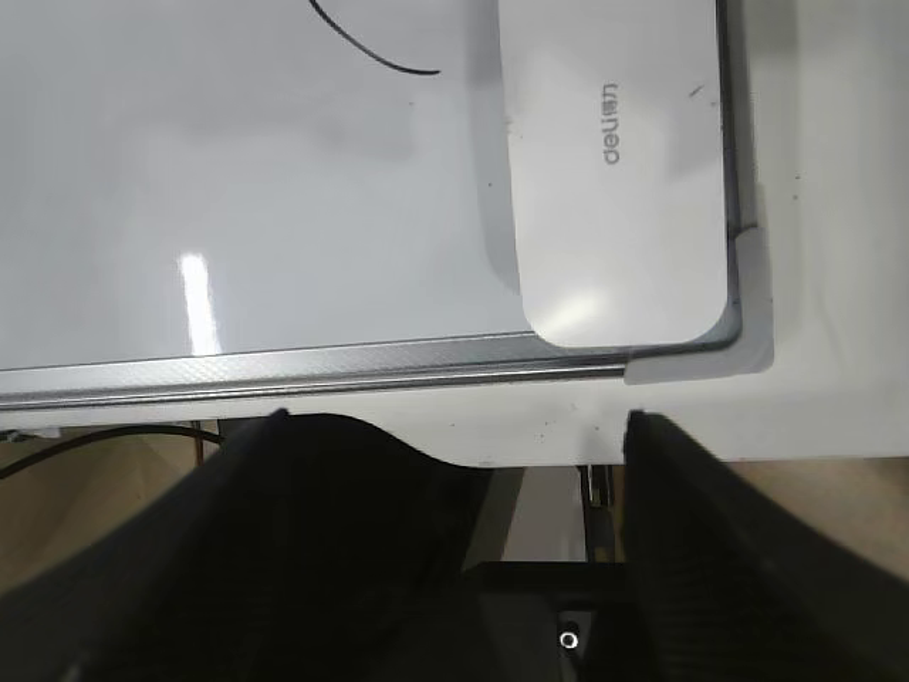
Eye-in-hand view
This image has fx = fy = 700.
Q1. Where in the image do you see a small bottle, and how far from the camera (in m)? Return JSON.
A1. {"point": null, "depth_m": null}

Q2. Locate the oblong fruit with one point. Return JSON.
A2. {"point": null}

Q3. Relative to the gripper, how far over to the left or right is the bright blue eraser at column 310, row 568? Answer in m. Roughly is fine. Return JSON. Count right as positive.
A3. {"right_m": null}

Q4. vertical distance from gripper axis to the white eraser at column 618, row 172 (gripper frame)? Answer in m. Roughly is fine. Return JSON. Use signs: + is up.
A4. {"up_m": 0.03}

